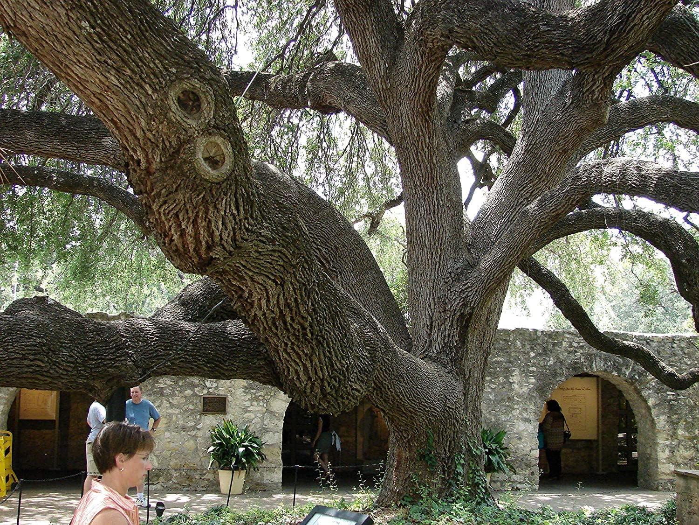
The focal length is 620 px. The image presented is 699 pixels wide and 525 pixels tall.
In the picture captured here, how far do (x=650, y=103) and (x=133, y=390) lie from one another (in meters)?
6.00

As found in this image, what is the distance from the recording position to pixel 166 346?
425 centimetres

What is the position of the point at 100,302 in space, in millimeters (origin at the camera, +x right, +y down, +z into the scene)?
(-6486, 1044, 16266)

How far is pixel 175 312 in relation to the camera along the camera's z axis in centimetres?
496

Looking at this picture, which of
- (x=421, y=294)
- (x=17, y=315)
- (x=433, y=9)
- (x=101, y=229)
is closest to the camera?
(x=17, y=315)

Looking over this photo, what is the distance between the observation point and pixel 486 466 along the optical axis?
30.0 ft

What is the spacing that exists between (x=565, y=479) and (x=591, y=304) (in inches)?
144

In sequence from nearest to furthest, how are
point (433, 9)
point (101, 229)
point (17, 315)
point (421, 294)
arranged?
point (17, 315), point (433, 9), point (421, 294), point (101, 229)

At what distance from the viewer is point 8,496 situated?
7.36 metres

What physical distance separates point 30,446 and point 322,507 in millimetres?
10540

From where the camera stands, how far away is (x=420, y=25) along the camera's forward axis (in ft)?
15.7

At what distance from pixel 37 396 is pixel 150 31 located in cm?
1114

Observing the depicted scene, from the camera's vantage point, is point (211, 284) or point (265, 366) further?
point (211, 284)

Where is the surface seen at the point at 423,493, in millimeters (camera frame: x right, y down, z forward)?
(607, 1901, 5137)

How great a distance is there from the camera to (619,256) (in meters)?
9.93

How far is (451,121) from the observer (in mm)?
6824

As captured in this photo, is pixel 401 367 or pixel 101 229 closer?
pixel 401 367

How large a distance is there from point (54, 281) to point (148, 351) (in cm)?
859

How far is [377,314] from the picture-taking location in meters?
5.48

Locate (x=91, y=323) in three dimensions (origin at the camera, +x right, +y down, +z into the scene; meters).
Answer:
(-1.66, 0.39, 4.02)

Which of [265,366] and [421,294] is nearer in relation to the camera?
[265,366]

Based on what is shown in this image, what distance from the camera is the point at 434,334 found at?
5.53m

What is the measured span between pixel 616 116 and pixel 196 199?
15.1ft
